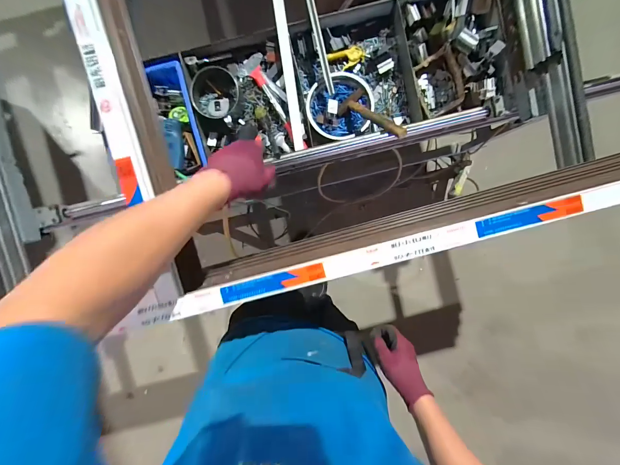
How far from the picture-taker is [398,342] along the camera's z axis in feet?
1.938

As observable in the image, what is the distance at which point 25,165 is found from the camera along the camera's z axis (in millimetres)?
1425

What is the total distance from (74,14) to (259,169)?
12.54 inches

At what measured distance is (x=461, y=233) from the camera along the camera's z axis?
390 millimetres

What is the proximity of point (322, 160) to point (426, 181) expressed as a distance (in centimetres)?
90.2

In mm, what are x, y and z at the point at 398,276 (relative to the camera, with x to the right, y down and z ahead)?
(464, 232, 1423)

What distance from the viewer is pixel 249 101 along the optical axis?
0.902m

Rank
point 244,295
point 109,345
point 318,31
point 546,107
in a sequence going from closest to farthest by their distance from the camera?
1. point 244,295
2. point 546,107
3. point 318,31
4. point 109,345

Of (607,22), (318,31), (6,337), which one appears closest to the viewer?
(6,337)

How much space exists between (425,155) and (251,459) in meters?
1.439

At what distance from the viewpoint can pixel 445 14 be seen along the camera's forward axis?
85.0 centimetres

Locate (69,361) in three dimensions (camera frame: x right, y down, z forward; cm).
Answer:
(-18.9, 10.2, 21.7)

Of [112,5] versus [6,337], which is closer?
[6,337]

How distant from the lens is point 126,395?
146.1 cm

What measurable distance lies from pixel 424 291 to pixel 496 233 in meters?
1.109

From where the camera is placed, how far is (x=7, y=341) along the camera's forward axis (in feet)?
0.689

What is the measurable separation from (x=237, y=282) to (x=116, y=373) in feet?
5.044

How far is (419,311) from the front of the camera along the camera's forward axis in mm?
1414

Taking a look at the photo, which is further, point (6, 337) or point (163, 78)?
point (163, 78)

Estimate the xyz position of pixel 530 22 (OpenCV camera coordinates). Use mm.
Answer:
(489, -464, 598)

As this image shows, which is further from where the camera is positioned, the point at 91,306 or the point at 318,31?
the point at 318,31

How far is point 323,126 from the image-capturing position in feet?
2.879

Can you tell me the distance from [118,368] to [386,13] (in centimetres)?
194.7
